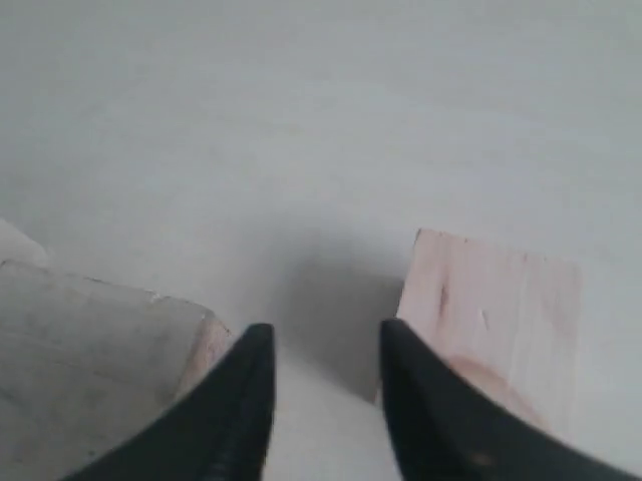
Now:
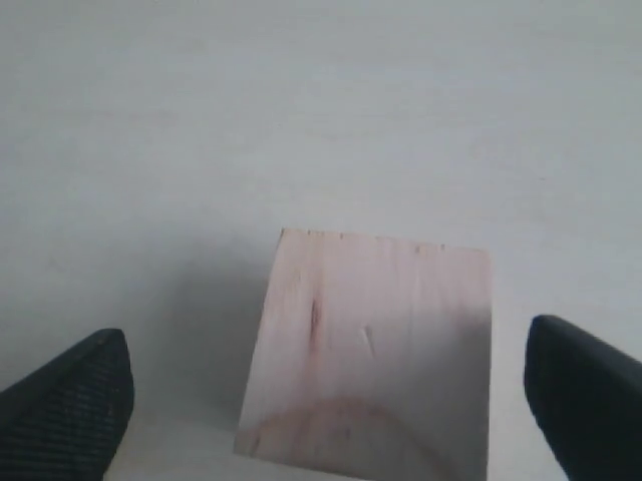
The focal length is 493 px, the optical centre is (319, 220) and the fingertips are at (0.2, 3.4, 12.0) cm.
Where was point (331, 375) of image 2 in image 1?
[455, 341]
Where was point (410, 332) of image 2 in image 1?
[517, 319]
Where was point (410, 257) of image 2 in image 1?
[520, 262]
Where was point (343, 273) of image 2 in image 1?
[467, 267]
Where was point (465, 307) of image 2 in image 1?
[561, 306]
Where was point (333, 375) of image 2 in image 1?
[456, 341]
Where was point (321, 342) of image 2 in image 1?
[448, 316]
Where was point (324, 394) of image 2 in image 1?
[449, 353]
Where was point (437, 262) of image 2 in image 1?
[541, 269]
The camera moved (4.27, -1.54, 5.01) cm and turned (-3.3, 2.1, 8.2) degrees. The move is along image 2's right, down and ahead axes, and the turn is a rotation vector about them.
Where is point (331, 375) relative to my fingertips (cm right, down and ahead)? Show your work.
In image 1: (455, 341)
Lens distortion: small
Corrected for the turn = (455, 341) rotated by (3.3, -2.1, -8.2) degrees = (448, 292)
Parallax in x = 448 - 331 = 117 px
Pixels from centre = 448 - 319 = 129 px
Depth = (focal length × move right - pixels from centre × move ahead) / parallax = (493 × 4.27 - 129 × 5.01) / 117 = (2105.11 - 646.29) / 117 = 1458.82 / 117 = 12.5 cm
Right of the camera = (x - centre x) × depth / focal length = (331 - 319) × 12.5 / 493 = 0.3 cm
Down from the camera = (y - centre y) × depth / focal length = (375 - 220) × 12.5 / 493 = 3.9 cm
Offset = (right, down, depth) - fingertips = (0.3, 3.9, 12.5) - (0.2, 3.4, 12.0) = (0.1, 0.5, 0.5) cm
Between the fingers? yes
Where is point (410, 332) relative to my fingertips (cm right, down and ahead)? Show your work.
In image 1: (517, 319)
Lens distortion: small
Corrected for the turn = (517, 319) rotated by (3.3, -2.1, -8.2) degrees = (505, 261)
Parallax in x = 505 - 410 = 95 px
Pixels from centre = 505 - 319 = 186 px
Depth = (focal length × move right - pixels from centre × move ahead) / parallax = (493 × 4.27 - 186 × 5.01) / 95 = (2105.11 - 931.86) / 95 = 1173.25 / 95 = 12.3 cm
Right of the camera = (x - centre x) × depth / focal length = (410 - 319) × 12.3 / 493 = 2.3 cm
Down from the camera = (y - centre y) × depth / focal length = (332 - 220) × 12.3 / 493 = 2.8 cm
Offset = (right, down, depth) - fingertips = (2.3, 2.8, 12.3) - (0.2, 3.4, 12.0) = (2.1, -0.6, 0.3) cm
Between the fingers? maybe
